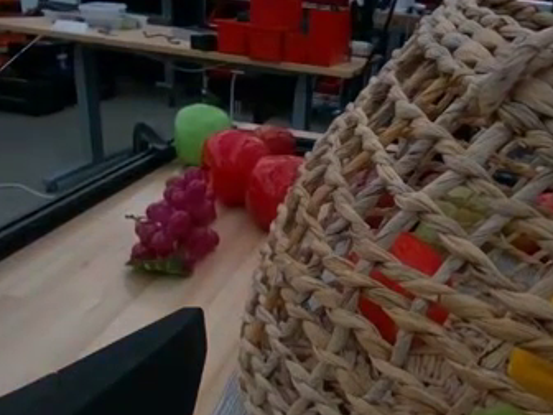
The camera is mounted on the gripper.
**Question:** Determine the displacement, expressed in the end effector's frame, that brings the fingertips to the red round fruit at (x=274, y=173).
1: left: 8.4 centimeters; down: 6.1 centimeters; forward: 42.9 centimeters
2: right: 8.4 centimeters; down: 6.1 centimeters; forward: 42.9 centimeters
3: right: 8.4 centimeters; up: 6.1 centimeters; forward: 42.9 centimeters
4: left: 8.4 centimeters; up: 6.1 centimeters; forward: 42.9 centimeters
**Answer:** 1

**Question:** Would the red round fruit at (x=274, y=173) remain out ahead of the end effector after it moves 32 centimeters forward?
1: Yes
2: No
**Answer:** 1

